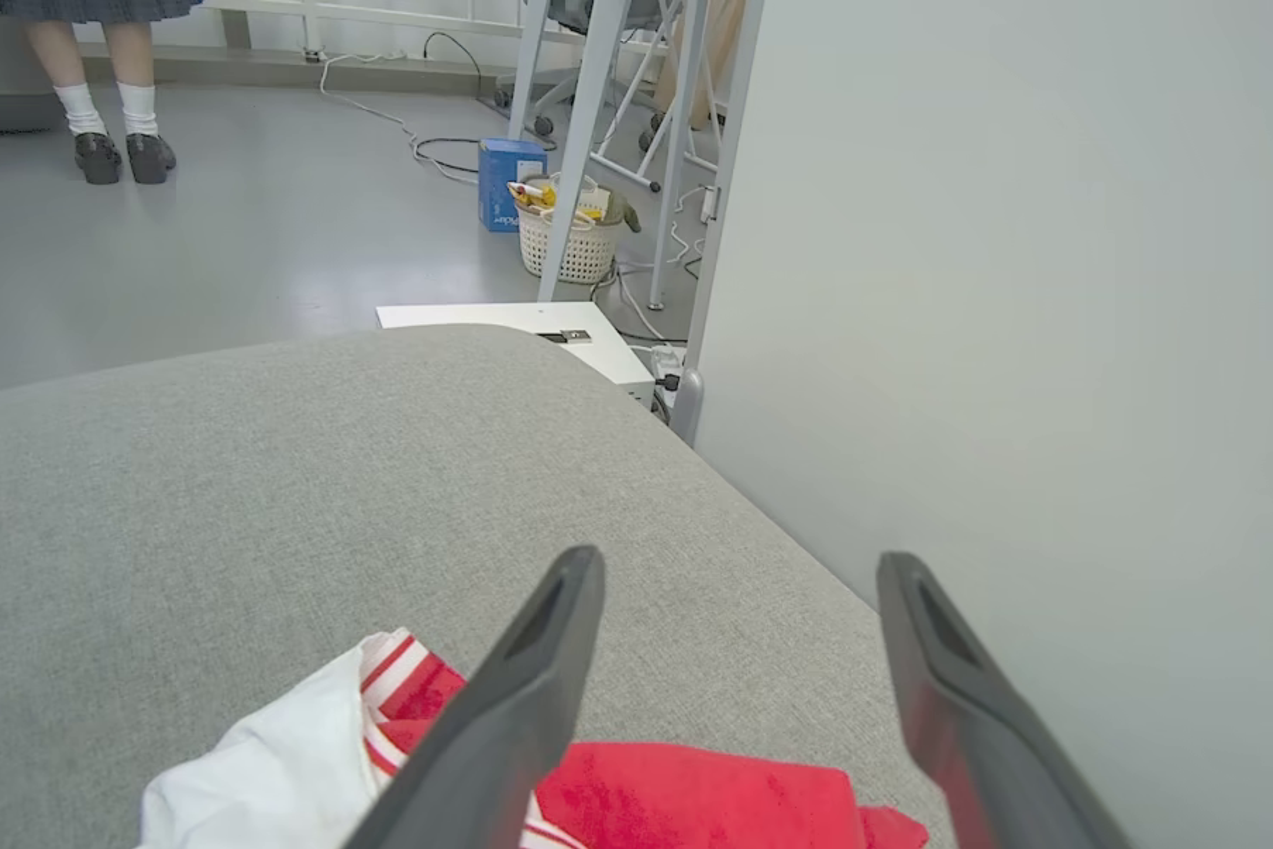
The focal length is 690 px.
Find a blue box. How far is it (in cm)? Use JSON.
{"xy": [513, 160], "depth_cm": 165.4}
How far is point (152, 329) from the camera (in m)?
1.177
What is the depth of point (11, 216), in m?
1.437
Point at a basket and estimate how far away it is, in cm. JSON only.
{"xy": [588, 258], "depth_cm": 151.8}
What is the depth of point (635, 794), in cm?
23.4
